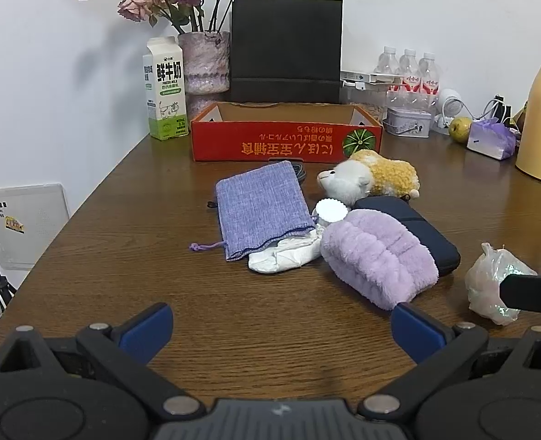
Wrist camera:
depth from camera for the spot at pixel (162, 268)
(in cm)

about 31 cm

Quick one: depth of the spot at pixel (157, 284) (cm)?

about 29 cm

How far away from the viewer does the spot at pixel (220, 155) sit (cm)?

about 57 cm

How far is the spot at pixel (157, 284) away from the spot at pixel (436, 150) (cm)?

about 64 cm

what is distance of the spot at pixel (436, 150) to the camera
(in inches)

about 27 in

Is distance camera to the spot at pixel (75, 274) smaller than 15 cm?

no

